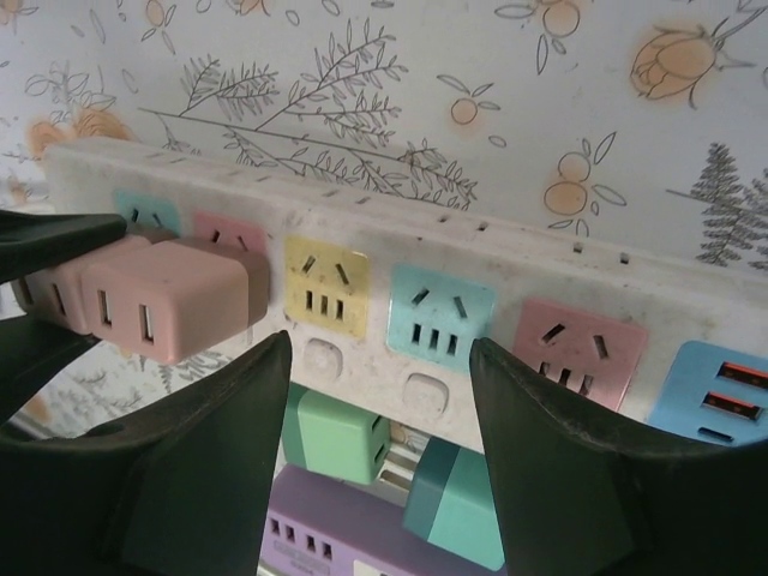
Q1. If you slide a card upward over the picture from the bottom, which of the teal cube @ (334, 438) or the white power strip @ (681, 300) disappears sooner?
A1. the teal cube

Q2. Suppose a straight sweep across the picture passes the teal cube @ (334, 438) and then the white power strip @ (681, 300). Does it end on the left or right side?
A2. right

Q3. Which direction, right or left in the image, do you nudge the teal cube @ (334, 438) to move it nearer the white power strip @ (681, 300)?
A3. right

Q4. If a depth cutoff kept only the closer of the teal cube @ (334, 438) and the white power strip @ (681, 300), would the teal cube @ (334, 438) be kept?
A4. no

Q5. Dragging both straight at the camera, does the teal cube @ (334, 438) reach it after the white power strip @ (681, 300)?
A5. yes

